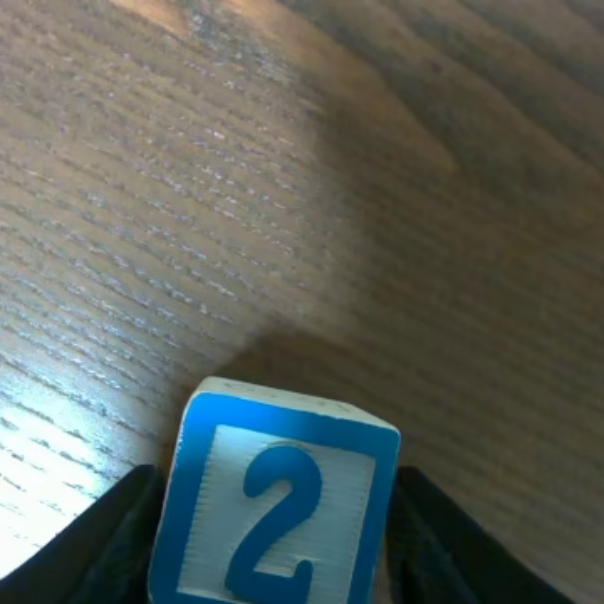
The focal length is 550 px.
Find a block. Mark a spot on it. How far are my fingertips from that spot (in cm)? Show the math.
Where the fingertips would meet: at (267, 495), depth ≈ 9.5 cm
Block: at (281, 477), depth ≈ 7.3 cm
Forward = object depth - fingertip depth = 7.3 - 9.5 = -2.2 cm
Right of the fingertips ≈ 0.2 cm
Down from the fingertips ≈ -1.1 cm
Distance = sqrt(forward^2 + right^2 + down^2) = sqrt((-2.2)^2 + 0.2^2 + (-1.1)^2) = 2.5 cm
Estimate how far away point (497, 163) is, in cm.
11.2
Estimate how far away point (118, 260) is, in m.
0.104
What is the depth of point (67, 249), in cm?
10.3
